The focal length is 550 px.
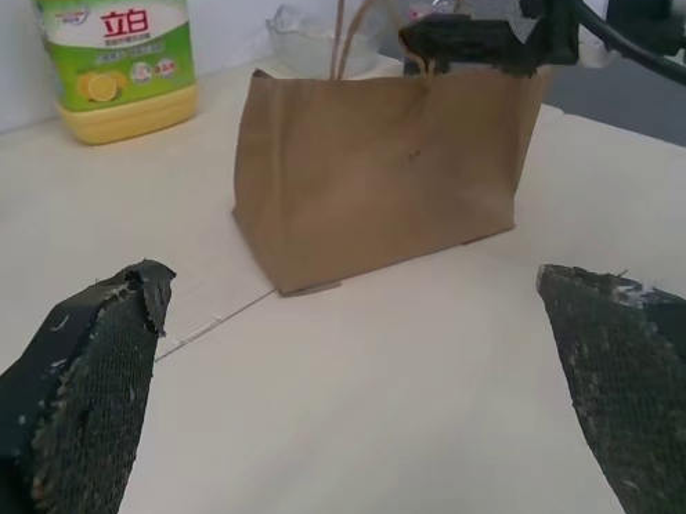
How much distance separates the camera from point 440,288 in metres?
0.391

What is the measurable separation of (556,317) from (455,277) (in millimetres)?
305

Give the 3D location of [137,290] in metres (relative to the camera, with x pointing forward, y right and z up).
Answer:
(0.086, -0.033, -0.005)

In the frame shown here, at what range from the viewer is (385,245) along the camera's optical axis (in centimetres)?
39.9

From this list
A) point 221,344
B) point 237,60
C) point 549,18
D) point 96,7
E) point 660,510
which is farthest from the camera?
point 237,60

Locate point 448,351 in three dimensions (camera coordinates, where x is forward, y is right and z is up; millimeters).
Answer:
(342, 64, -58)

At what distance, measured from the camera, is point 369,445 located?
287 mm

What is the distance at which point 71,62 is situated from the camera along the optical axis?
1.614 ft

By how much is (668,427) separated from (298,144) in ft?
0.985

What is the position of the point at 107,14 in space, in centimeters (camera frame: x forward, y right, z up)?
(48.4, -22.0, 22.7)

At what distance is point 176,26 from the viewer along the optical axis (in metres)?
0.539

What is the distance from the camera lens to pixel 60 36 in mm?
476

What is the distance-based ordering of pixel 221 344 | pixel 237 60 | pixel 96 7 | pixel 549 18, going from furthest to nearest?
1. pixel 237 60
2. pixel 96 7
3. pixel 221 344
4. pixel 549 18

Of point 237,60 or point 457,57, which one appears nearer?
point 457,57

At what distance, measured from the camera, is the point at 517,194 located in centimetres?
49.8

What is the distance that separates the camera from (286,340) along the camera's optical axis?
345 millimetres

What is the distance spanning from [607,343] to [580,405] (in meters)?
0.014

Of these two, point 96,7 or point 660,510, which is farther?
point 96,7

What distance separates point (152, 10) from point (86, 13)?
0.210 ft

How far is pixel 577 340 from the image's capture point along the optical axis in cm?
9.1

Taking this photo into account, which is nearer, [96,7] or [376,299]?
[376,299]

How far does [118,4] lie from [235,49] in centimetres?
28.2

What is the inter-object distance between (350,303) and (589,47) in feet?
0.681
